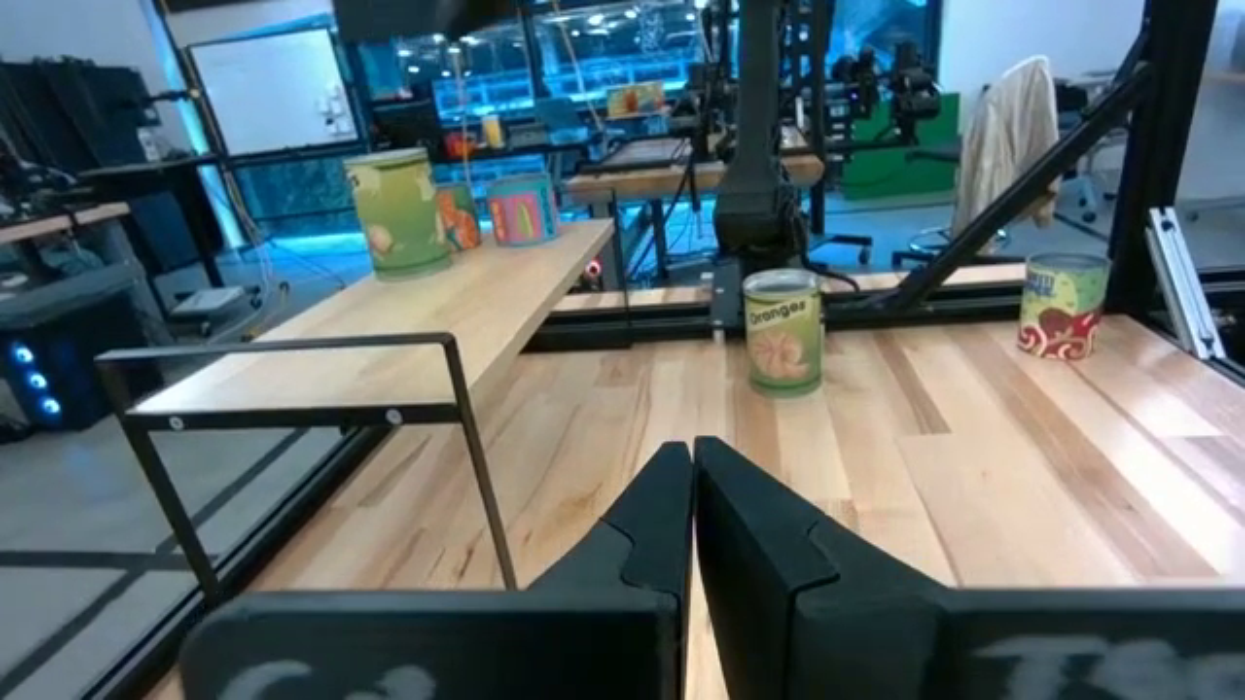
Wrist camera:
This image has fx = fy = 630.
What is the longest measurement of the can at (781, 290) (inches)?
4.4 inches
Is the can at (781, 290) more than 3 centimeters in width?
yes
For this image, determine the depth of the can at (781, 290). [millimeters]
542 millimeters
